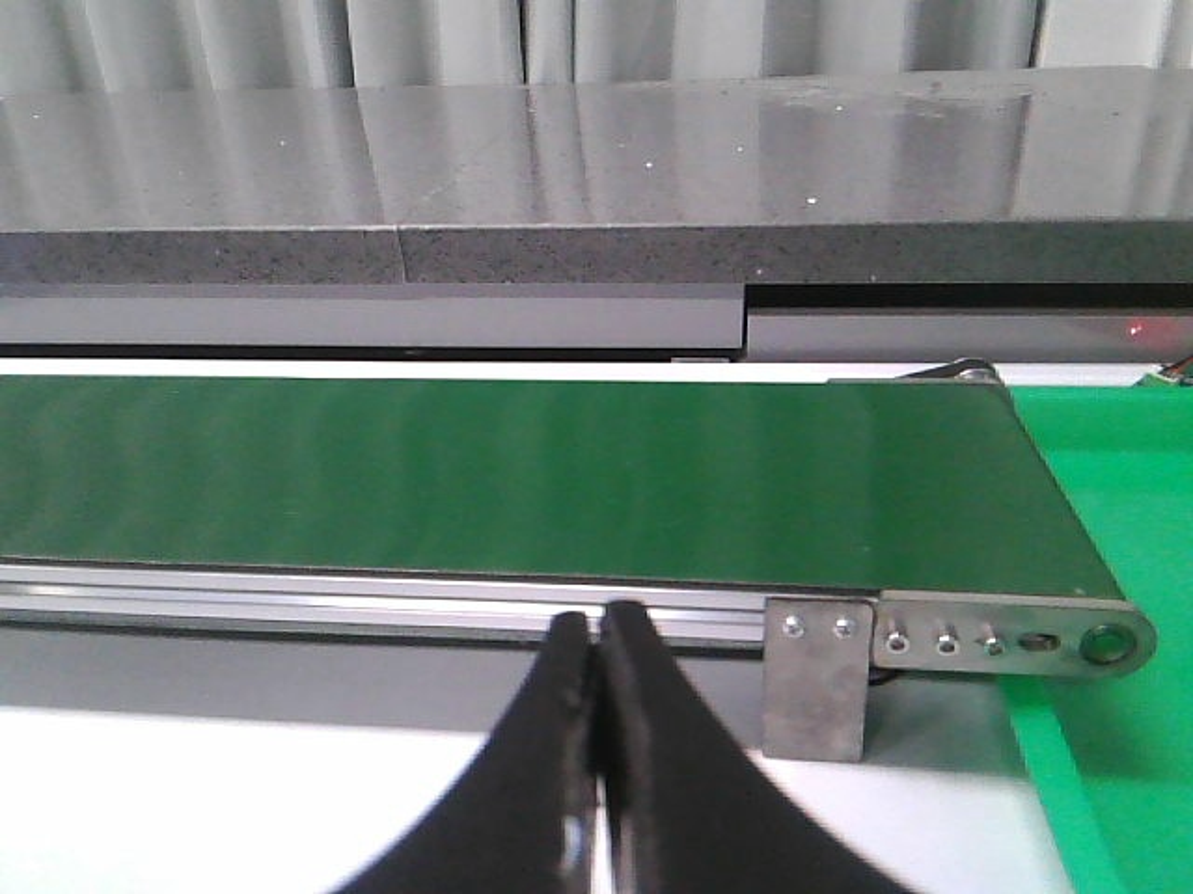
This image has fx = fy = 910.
[request] What's the camera's distance to the metal bracket (cm)?
[reply] 28.4 cm
[request] I'm curious how wide the metal bracket is. Use cm.
[reply] 3.2 cm
